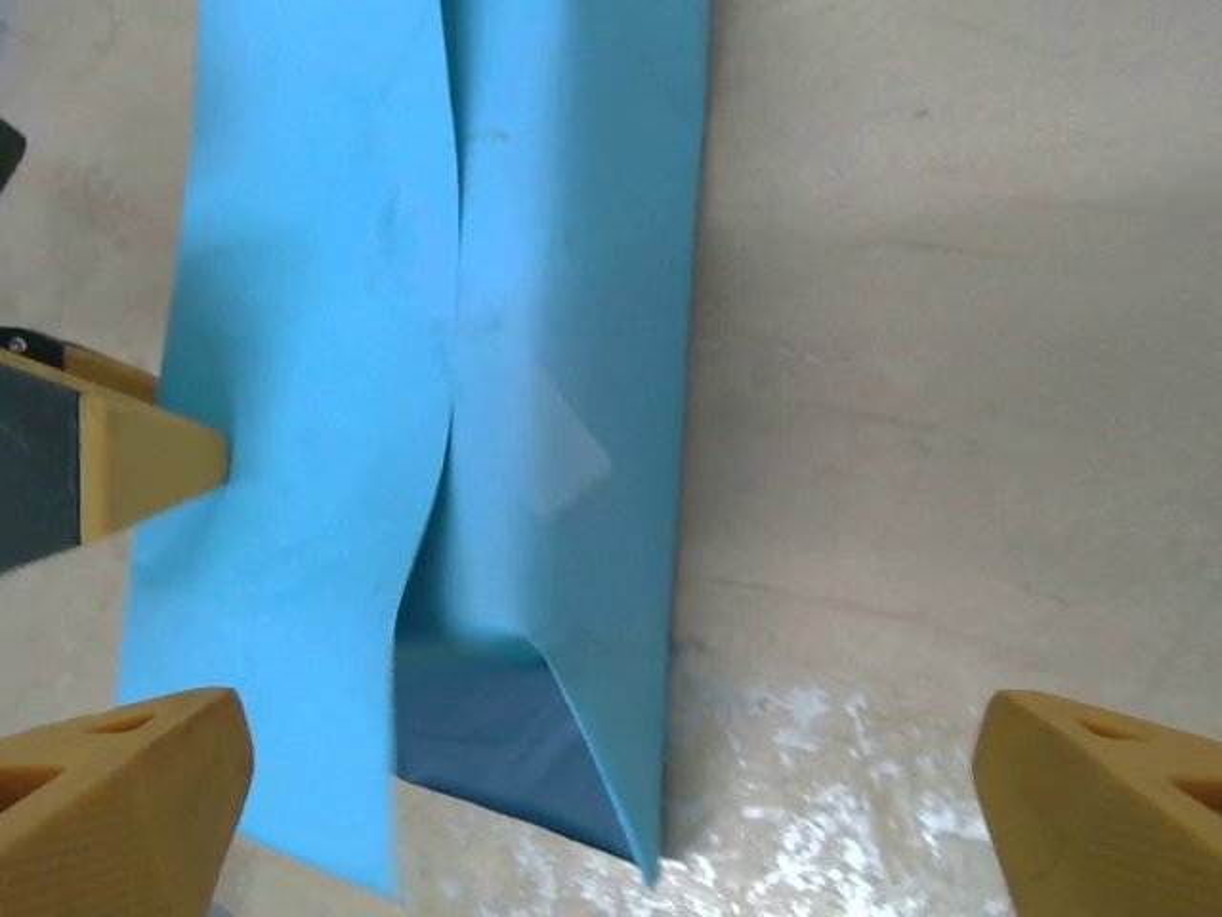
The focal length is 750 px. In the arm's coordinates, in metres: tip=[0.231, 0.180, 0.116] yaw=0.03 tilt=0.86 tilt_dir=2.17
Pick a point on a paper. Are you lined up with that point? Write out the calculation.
Paper: pixel (554, 287)
Where the gripper would land if lowered straight down: (848, 675)
Error right in the image ≈ -0.038 m
Error up in the image ≈ 0.083 m
Image right, in the arm's axes = (cos(yaw), sin(yaw)) = (cos(0.03), sin(0.03)) = (1.000, 0.030)
Image up, in the arm's axes = (-sin(yaw), cos(yaw)) = (-0.030, 1.000)
Move = error right × image right + error up × image up = -0.038 × (1.000, 0.030) + 0.083 × (-0.030, 1.000) = (-0.040, 0.082) m
Target = tip + move = (0.231, 0.180) + (-0.040, 0.082) = (0.191, 0.262) m
Distance to move = √((-0.040)² + 0.082²) = 0.091 m
Lined up (within 0.02 m)? 0.091 ≥ 0.02, so no
